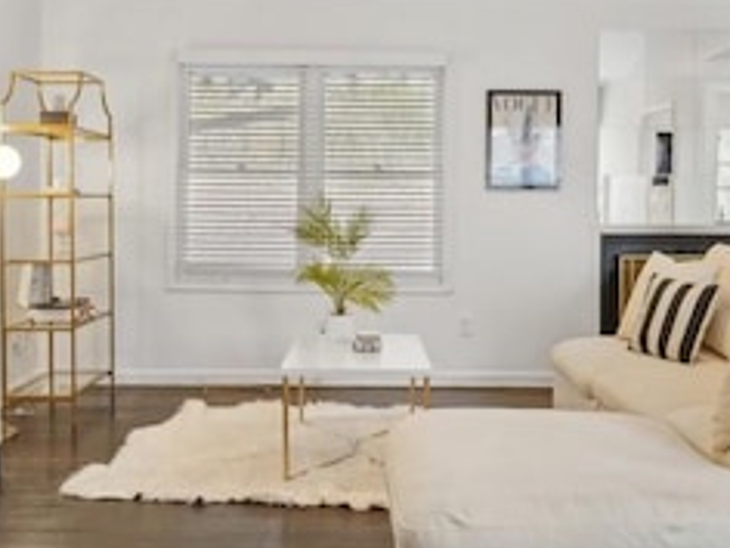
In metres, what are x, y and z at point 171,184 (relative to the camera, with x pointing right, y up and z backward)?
(-1.16, 0.55, -5.67)

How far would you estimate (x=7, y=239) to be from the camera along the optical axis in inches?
203

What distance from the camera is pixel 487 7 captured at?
5.58 metres

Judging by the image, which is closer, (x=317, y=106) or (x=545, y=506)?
(x=545, y=506)

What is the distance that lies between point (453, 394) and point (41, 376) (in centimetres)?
233

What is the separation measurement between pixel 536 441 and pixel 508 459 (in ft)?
0.68

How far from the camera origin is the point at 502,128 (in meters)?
5.62

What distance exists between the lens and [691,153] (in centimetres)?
566

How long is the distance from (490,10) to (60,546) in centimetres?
390

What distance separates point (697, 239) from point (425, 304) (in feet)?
5.57

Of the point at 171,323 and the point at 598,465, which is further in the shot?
the point at 171,323

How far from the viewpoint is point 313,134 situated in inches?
222

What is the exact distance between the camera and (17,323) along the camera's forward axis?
4.88 m

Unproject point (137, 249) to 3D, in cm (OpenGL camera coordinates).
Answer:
(-137, 16, -571)

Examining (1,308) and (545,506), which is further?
(1,308)

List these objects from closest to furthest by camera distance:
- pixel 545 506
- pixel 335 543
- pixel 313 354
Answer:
pixel 545 506
pixel 335 543
pixel 313 354

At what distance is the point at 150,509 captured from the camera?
3454 mm

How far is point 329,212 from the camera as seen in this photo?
5.53 metres

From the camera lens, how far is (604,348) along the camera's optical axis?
4.35 metres

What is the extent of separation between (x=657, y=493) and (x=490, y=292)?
3.66 meters

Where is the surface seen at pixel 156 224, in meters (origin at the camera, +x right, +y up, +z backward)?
(-1.26, 0.31, -5.70)

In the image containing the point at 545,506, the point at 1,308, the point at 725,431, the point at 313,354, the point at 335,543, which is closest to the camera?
the point at 545,506

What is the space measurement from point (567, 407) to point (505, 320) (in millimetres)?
1372
